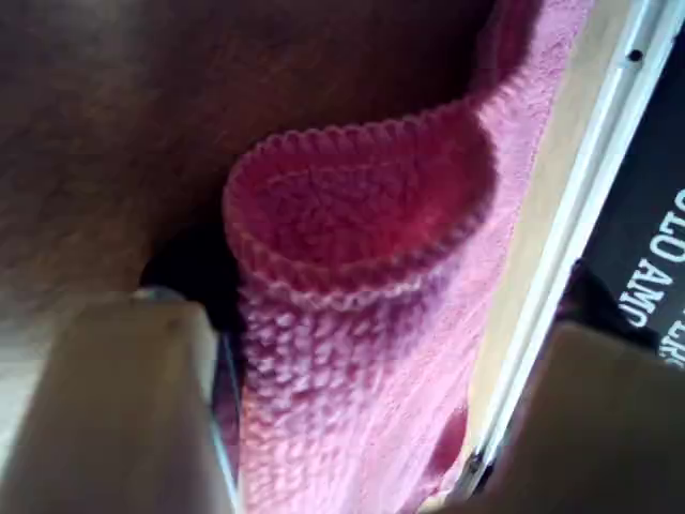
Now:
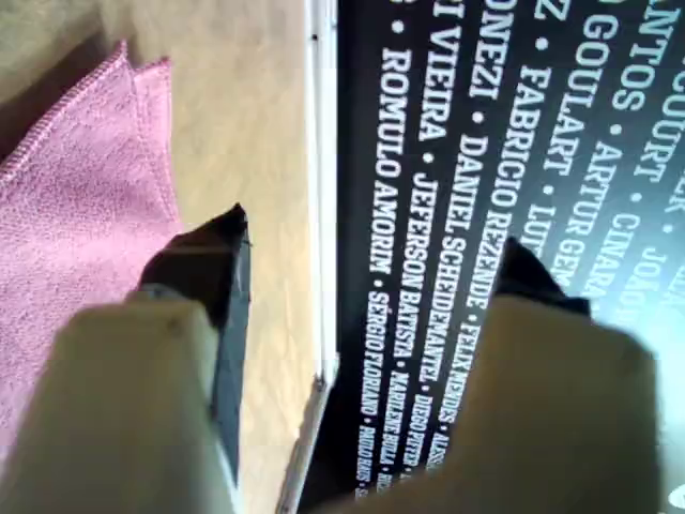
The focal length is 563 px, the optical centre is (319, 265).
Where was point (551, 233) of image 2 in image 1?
out of view
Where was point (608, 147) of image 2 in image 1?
out of view
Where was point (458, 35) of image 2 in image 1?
out of view
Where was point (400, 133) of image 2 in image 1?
out of view
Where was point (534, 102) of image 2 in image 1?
out of view
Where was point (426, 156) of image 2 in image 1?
out of view
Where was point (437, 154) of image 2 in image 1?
out of view
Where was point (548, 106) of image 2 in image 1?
out of view
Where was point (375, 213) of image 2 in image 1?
[624, 296]
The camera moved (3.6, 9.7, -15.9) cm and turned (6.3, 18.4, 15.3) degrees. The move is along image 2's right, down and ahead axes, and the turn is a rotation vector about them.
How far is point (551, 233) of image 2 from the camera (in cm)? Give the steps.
Same point in image 1: out of view, so can't triangulate
Estimated depth ≈ 64.8 cm
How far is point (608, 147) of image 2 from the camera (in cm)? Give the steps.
Same point in image 1: out of view, so can't triangulate
Estimated depth ≈ 56.1 cm
